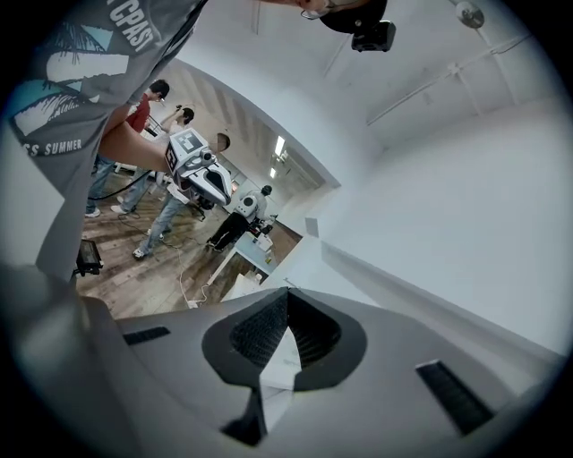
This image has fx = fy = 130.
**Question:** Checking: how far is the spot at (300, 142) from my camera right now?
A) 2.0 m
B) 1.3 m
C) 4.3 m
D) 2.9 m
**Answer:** B)

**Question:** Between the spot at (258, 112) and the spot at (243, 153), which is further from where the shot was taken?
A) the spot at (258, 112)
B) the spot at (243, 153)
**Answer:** B)

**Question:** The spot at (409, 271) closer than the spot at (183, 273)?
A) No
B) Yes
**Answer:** B)

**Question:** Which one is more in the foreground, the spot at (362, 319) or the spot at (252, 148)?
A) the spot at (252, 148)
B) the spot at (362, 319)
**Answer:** B)

